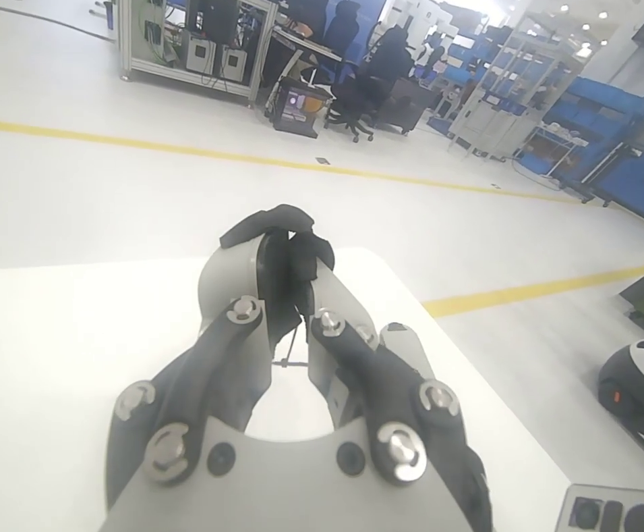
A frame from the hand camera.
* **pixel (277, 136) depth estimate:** 9.0 feet
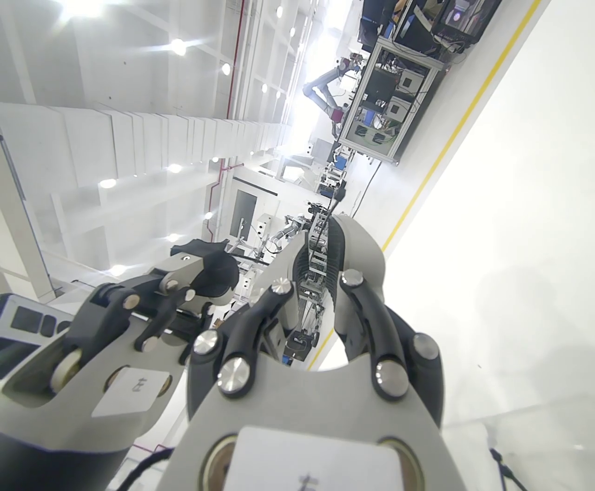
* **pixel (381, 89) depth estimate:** 10.1 feet
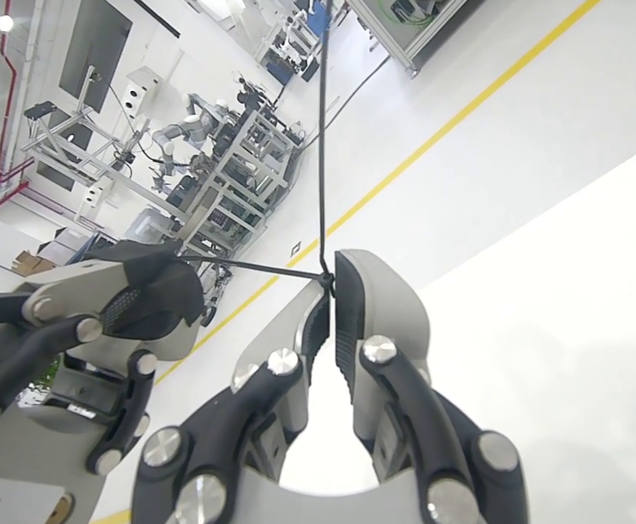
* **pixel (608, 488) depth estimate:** 0.5 feet
